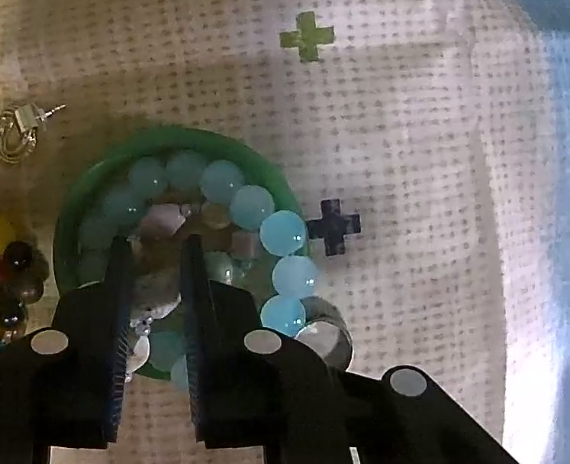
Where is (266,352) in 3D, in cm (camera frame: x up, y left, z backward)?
(-2.2, 0.2, -8.2)

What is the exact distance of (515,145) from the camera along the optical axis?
141 millimetres

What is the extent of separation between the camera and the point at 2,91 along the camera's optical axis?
12.1 cm

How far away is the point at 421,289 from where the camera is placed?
5.44 inches

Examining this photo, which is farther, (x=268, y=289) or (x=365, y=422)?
(x=268, y=289)

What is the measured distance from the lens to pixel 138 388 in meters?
0.129

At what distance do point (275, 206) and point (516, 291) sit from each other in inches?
3.47

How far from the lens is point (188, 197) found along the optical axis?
0.419 feet

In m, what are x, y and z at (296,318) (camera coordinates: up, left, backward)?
(-0.022, -0.004, -0.121)

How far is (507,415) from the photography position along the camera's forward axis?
0.467ft

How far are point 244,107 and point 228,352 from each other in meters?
0.074

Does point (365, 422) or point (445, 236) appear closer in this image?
point (365, 422)

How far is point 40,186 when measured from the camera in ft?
0.415

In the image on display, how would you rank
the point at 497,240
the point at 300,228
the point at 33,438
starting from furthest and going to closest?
the point at 497,240 > the point at 300,228 > the point at 33,438

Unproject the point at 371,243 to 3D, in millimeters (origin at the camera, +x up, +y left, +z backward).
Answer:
(-4, -25, -136)

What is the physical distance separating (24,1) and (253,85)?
8.1 centimetres

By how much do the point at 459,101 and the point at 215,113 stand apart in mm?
77

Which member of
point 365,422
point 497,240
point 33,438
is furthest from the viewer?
point 497,240

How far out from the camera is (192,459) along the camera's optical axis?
13.1cm

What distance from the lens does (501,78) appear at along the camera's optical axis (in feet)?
0.456

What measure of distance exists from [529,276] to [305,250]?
0.270ft

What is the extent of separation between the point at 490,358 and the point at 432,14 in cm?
11.1

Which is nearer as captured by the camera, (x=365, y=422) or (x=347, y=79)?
(x=365, y=422)
